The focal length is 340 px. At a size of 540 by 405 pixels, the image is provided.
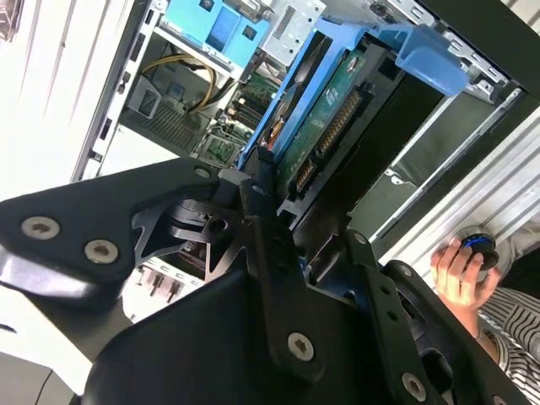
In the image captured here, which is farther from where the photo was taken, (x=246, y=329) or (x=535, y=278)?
(x=535, y=278)

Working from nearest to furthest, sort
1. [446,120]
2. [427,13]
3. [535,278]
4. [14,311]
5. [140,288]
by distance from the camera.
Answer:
[14,311]
[427,13]
[446,120]
[140,288]
[535,278]

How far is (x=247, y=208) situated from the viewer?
107mm

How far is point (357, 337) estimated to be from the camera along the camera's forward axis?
0.267 feet

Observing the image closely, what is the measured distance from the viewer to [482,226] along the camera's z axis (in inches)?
23.08

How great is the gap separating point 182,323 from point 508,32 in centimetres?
35.2

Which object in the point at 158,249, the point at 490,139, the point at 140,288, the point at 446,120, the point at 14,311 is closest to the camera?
the point at 14,311

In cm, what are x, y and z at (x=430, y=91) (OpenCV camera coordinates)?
(5.4, -3.6, 11.0)

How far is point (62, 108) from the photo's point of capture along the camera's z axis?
0.510 meters

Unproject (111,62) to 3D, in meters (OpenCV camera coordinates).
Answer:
(-0.145, -0.129, 0.308)

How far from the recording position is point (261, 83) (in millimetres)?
463

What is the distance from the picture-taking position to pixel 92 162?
0.365 metres

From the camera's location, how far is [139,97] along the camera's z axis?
1.110ft

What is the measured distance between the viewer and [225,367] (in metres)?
0.061

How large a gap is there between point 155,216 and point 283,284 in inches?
1.60

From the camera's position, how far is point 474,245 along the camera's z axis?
0.567m

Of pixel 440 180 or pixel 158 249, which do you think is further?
pixel 440 180

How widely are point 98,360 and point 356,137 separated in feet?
0.330

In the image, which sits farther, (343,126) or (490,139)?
(490,139)

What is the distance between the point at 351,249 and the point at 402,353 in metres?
0.046

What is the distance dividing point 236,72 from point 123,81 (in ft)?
0.358

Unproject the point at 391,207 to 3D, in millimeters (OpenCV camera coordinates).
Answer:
(148, 8, 403)
